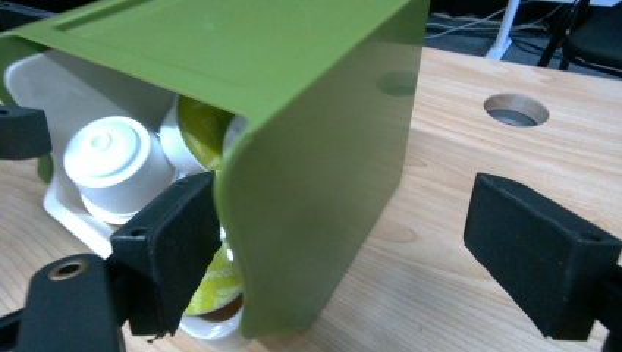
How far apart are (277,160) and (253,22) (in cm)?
7.3

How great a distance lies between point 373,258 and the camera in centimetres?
18.6

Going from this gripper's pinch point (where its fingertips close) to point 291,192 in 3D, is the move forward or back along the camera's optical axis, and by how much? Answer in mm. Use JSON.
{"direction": "back", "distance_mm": 21}

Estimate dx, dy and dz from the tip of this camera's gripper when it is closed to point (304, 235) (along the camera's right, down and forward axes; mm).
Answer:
(-11, 14, -2)

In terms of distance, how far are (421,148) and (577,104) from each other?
0.488ft

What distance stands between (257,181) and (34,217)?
0.817 ft

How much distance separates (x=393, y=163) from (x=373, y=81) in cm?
8.2

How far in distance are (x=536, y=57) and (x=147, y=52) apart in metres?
1.844

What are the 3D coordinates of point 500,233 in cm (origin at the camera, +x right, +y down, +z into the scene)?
(4.8, 1.5, 8.1)

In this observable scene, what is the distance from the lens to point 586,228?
0.064m

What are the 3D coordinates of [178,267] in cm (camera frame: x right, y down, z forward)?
(-2.9, 2.0, 6.9)

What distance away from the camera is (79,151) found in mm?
137

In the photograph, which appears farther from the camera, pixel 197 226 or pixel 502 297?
pixel 502 297

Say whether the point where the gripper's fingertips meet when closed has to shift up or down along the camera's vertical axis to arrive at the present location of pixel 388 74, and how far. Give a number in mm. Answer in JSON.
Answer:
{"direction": "up", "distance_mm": 48}

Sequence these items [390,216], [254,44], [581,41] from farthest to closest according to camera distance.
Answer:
1. [581,41]
2. [390,216]
3. [254,44]

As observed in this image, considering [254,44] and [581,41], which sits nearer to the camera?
[254,44]

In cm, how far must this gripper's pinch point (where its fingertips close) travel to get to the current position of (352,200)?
3.4

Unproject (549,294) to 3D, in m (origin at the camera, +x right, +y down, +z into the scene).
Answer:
(0.051, 0.025, 0.067)

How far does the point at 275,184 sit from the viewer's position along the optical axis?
0.270ft

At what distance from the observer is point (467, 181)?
0.727 feet

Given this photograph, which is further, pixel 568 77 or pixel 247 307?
pixel 568 77

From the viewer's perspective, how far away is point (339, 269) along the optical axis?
167 mm

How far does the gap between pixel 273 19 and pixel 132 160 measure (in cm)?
8.5

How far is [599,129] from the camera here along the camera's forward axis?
0.808ft

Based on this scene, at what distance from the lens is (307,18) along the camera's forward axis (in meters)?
0.122

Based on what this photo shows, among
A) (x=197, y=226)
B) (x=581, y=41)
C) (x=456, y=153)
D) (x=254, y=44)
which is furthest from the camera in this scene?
(x=581, y=41)

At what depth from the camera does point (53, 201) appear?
153 millimetres
